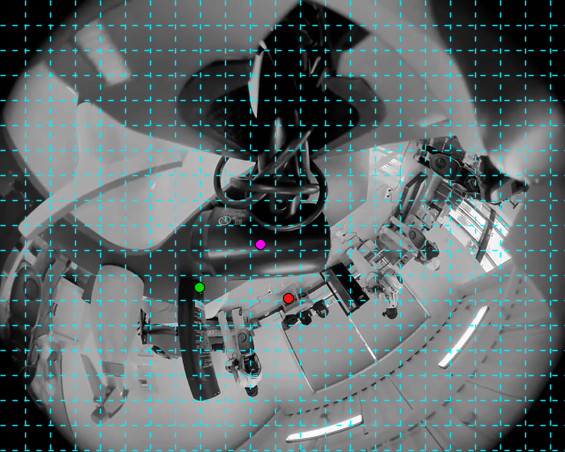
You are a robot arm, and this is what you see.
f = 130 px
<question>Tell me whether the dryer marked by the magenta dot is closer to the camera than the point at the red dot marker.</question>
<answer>yes</answer>
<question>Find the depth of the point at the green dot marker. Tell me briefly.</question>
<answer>The point at the green dot marker sits about 0.19 meters away.</answer>
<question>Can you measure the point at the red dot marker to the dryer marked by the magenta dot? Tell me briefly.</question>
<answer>Roughly 3.77 meters in a straight line.</answer>
